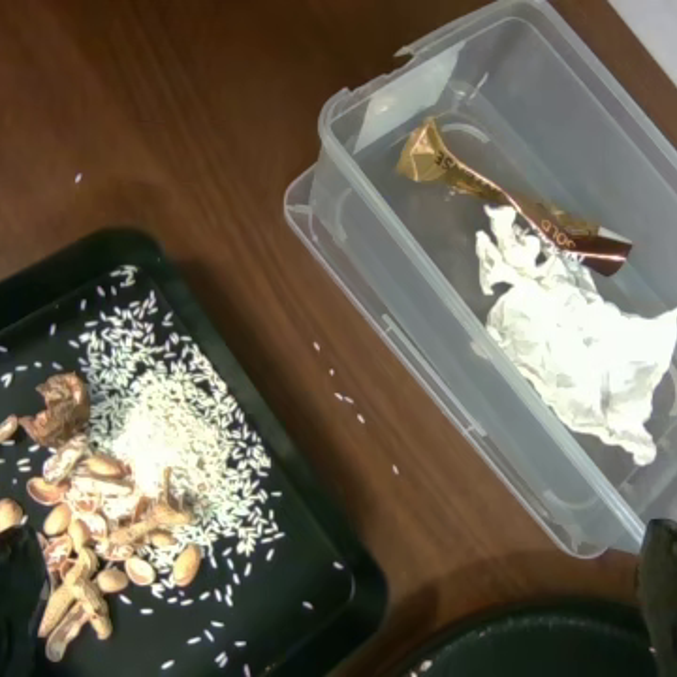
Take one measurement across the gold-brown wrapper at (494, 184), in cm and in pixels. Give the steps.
Actual size ≈ 16.9 cm
Endpoints: (407, 141), (627, 251)
Size in the image = sqrt((627 - 407)^2 + (251 - 141)^2) = 246 px
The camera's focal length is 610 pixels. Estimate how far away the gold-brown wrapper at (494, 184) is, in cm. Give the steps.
Distance from the camera = focal length * actual size / size in the image = 610 * 16.9 / 246 = 41.9 cm
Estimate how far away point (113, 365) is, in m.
0.364
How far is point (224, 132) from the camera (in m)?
0.422
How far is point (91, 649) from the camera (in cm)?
32.8
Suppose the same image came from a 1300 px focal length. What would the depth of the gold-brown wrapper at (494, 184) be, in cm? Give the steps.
Distance from the camera = focal length * actual size / size in the image = 1300 * 16.9 / 246 = 89.3 cm
